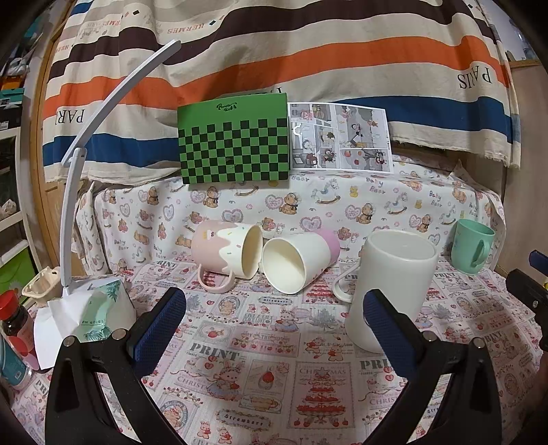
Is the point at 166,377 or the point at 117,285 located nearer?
the point at 166,377

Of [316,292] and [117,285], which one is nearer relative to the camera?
[117,285]

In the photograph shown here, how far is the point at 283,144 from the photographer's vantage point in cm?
28.6

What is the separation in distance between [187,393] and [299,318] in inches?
6.04

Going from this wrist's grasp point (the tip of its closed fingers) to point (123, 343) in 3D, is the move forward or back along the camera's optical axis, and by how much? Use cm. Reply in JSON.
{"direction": "back", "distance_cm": 7.4}

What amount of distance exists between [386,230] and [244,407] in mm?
213

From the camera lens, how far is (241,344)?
0.648ft

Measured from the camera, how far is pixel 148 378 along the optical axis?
0.139m

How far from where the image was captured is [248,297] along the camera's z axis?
27.6 cm

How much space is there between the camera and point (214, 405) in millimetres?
126

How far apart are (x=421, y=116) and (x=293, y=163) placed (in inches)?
11.95

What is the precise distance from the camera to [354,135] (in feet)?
1.282

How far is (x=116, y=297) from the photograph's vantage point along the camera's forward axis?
0.177m

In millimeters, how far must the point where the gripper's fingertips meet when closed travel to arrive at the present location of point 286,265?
179

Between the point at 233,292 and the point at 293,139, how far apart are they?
31.1cm

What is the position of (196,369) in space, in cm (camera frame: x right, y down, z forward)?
(-7.4, 13.7, 16.1)

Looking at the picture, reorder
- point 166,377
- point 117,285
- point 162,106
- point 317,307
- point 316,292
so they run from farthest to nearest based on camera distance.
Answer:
point 162,106 > point 316,292 > point 317,307 > point 117,285 > point 166,377

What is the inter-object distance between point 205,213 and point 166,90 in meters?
0.266

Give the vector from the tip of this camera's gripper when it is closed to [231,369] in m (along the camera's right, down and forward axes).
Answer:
(-0.040, 0.100, 0.035)

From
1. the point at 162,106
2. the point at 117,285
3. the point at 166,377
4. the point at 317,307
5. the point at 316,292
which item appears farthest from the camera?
the point at 162,106

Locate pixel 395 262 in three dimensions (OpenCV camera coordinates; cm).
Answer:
(9.7, 2.7, 14.5)

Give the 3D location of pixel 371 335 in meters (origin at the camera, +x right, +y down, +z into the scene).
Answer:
(0.097, 0.106, 0.173)

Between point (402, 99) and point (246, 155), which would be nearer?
point (246, 155)

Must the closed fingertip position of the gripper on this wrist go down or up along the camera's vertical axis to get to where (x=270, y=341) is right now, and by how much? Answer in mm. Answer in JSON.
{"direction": "down", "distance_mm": 85}

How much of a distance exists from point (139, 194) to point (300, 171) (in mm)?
321

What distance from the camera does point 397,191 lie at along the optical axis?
0.310 m

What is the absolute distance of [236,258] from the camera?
0.908ft
